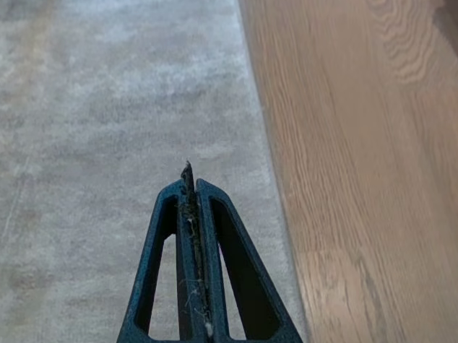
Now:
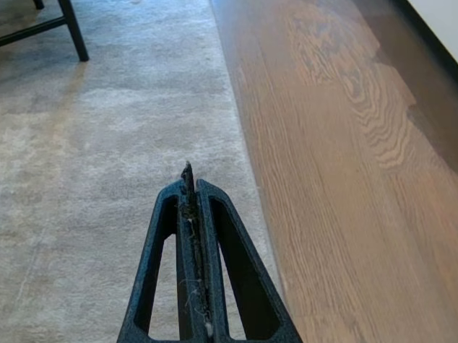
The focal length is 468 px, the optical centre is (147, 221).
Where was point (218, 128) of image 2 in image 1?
[219, 38]
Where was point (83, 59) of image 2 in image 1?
out of view
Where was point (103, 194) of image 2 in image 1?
[91, 117]
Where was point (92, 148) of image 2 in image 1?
[78, 63]
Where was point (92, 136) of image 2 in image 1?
[77, 49]
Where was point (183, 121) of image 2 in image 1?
[179, 30]
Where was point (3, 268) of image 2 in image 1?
out of view
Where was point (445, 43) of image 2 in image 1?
out of view
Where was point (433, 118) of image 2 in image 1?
out of view
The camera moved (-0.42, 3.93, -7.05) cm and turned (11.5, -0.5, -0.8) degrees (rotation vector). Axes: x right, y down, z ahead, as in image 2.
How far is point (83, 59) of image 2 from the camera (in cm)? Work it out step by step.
Match in image 1: out of view, so can't triangulate
Depth by eye ≈ 130.3 cm
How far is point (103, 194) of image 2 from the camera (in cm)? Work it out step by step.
Match in image 1: (91, 117)
Lens distortion: small
With the camera's turn undone = (91, 117) rotated by (-11.5, 0.5, 0.8) degrees = (97, 212)
Disparity in y = 212 - 194 = 18 px
Pixels from centre = 212 - 221 = -9 px
Depth = (focal length * move down - pixels from centre * move ahead) / disparity = (468 * 3.93 - (-9) * (-7.05)) / 18 = (1839.24 - 63.45) / 18 = 1775.79 / 18 = 98.7 cm
